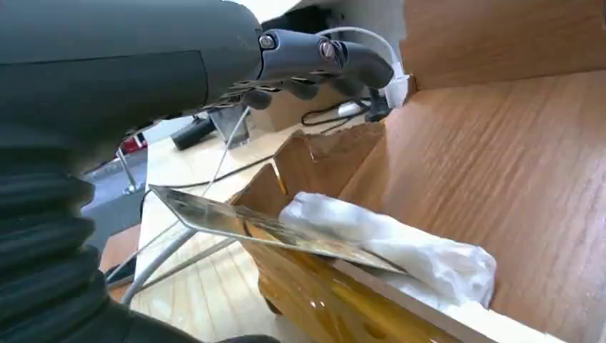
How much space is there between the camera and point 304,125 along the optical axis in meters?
0.671
